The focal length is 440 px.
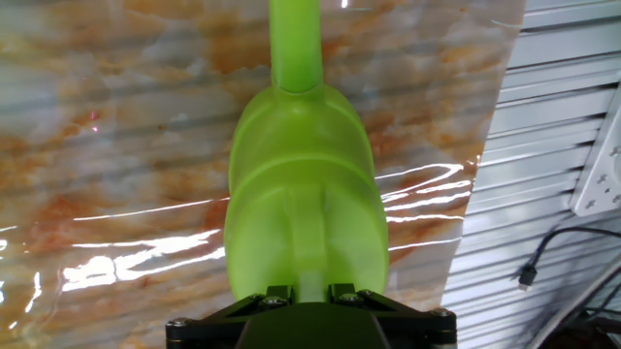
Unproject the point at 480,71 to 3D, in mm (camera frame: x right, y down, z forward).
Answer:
(171, -112, 451)

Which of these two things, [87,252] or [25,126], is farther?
[87,252]

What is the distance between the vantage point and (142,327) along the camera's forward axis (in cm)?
55.4

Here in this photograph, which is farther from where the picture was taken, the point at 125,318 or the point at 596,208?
the point at 596,208

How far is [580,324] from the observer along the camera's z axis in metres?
0.800

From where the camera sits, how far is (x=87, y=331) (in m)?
0.534

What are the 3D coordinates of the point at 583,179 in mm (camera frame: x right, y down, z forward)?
(367, -1, 599)

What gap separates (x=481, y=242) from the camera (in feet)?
2.088

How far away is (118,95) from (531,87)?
1.376 feet

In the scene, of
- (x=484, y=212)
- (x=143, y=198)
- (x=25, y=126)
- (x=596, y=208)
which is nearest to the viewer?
(x=25, y=126)

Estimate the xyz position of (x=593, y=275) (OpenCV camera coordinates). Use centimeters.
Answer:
(50.2, 17.1, 79.0)

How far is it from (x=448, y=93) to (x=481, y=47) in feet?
0.176

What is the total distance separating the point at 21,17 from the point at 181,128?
0.144 meters

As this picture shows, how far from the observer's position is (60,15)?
32.4 cm

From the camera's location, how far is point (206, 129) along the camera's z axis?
0.411m

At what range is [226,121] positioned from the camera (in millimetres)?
411

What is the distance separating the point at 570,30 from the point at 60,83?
483 millimetres

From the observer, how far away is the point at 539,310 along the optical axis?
2.681ft

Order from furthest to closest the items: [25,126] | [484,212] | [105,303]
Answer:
[484,212], [105,303], [25,126]

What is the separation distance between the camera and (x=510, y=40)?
43.9 cm

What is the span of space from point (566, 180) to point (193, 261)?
0.500m

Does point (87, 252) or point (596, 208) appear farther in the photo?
point (596, 208)

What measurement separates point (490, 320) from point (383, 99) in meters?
0.538
